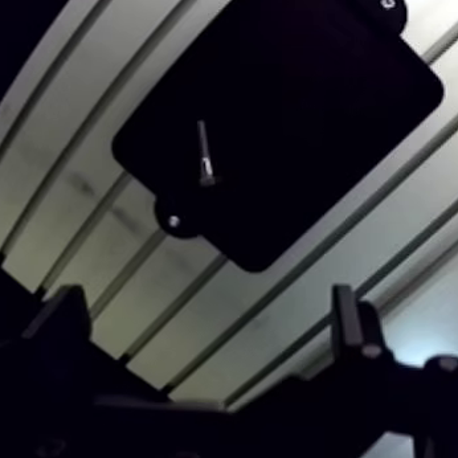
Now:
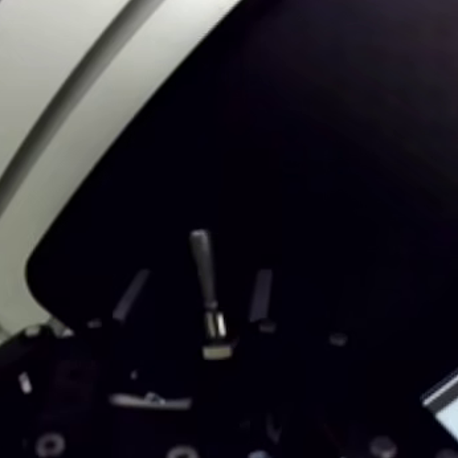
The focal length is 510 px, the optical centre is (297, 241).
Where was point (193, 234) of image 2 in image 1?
[198, 122]
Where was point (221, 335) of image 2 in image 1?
[209, 174]
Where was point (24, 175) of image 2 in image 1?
[111, 99]
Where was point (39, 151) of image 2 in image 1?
[120, 87]
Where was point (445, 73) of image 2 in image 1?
[317, 42]
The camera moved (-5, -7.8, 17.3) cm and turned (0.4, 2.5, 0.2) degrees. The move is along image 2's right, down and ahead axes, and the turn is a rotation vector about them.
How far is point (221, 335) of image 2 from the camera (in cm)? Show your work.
Match in image 1: (209, 174)
Lens distortion: small
Corrected for the turn = (209, 174) rotated by (-0.4, -2.5, -0.2) degrees = (186, 177)
Disparity in y = 177 - 335 = -158 px
Pixels from centre = 177 - 241 = -64 px
Depth = (focal length * move down - pixels from centre * move ahead) / disparity = (510 * (-7.8) - (-64) * 17.3) / (-158) = (-3978 - (-1107.2)) / (-158) = -2870.8 / (-158) = 18.2 cm
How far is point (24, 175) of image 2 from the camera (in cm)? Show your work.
Match in image 1: (111, 99)
Lens distortion: too large to triangulate
Estimated depth: about 17.5 cm
